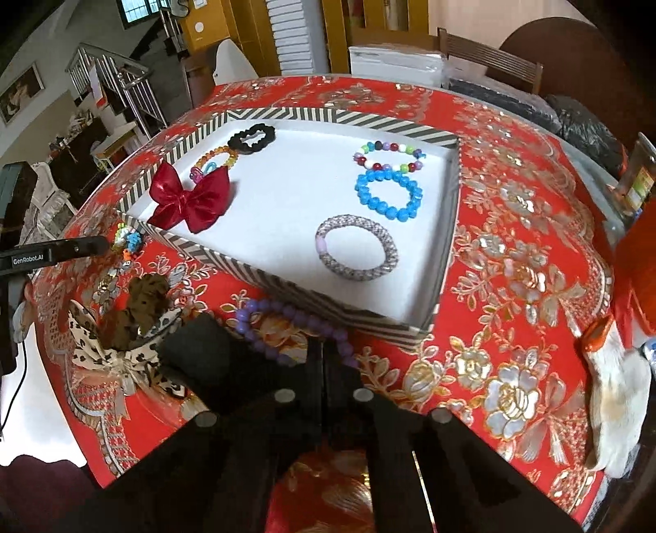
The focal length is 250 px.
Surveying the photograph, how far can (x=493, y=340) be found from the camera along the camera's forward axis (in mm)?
135

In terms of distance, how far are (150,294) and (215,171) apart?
129mm

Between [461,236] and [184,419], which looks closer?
[184,419]

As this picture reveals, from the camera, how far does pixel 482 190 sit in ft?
0.679

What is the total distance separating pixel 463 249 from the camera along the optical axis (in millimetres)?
173

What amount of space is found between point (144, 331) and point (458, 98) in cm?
60.8

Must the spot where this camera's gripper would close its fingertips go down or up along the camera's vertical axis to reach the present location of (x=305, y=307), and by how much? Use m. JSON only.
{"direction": "up", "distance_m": 0.019}

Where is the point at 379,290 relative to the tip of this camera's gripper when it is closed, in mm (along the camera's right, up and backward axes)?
(40, 30, -33)

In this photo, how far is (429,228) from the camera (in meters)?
0.185

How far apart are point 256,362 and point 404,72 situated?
0.715 metres

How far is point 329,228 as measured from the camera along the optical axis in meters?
0.193

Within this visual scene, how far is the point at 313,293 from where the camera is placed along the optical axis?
130 millimetres

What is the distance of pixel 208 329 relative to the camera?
14.0 centimetres

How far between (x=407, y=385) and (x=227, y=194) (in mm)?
217

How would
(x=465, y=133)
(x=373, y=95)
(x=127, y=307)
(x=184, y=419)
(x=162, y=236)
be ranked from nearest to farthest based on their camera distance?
(x=184, y=419)
(x=127, y=307)
(x=162, y=236)
(x=465, y=133)
(x=373, y=95)

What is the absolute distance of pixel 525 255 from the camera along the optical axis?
163 mm

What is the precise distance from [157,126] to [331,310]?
8.683 feet

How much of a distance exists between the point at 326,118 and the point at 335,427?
1.031 feet

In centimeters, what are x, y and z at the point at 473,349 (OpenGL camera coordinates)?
(10.1, -4.5, -13.5)

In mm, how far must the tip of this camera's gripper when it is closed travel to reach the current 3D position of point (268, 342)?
42

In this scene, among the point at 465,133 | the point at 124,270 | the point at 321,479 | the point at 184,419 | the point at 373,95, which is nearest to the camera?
the point at 321,479

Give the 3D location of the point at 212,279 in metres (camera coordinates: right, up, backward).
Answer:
(-0.083, 0.001, -0.187)

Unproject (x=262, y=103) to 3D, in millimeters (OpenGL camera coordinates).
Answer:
(-107, 346, -395)

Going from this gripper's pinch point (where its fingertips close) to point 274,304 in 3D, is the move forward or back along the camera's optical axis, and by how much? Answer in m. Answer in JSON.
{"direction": "forward", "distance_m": 0.039}

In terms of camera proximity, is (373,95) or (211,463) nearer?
(211,463)

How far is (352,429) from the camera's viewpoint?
0.223 ft

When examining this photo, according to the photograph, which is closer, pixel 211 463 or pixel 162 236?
pixel 211 463
